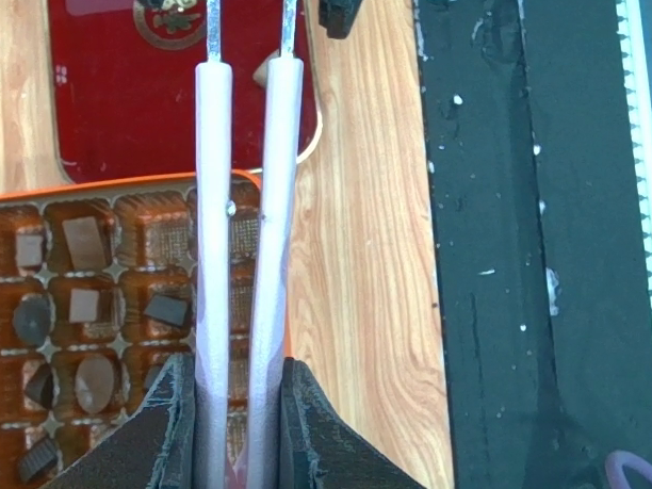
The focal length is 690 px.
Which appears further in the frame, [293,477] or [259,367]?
[259,367]

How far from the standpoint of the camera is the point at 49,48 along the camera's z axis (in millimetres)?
453

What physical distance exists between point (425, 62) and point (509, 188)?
3.66 inches

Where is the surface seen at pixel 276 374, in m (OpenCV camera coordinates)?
(-0.009, 0.023, 0.122)

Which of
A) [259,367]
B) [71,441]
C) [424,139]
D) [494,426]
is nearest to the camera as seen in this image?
[259,367]

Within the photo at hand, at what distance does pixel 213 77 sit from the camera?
11.3 centimetres

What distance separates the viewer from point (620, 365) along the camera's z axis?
0.411 metres

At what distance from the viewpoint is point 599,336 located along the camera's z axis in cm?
41.4

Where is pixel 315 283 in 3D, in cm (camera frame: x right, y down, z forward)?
(-0.7, 2.5, 42.8)

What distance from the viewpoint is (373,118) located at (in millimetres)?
441

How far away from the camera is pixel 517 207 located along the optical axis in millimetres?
429

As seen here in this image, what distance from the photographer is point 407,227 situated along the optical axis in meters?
0.431

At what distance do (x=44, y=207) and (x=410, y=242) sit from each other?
0.717 ft

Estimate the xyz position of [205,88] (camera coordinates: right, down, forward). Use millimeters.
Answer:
(-20, -25, 113)

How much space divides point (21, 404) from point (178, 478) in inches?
14.16

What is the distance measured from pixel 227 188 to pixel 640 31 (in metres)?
0.395

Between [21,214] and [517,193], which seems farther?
[517,193]

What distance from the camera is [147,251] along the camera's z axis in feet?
1.366

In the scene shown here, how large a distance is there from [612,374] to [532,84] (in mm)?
176

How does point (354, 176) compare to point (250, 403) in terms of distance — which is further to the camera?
point (354, 176)

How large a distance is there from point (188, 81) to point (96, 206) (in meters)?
0.105

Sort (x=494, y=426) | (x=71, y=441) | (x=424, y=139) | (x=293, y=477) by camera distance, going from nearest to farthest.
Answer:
(x=293, y=477) → (x=71, y=441) → (x=494, y=426) → (x=424, y=139)

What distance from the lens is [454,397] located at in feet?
1.366
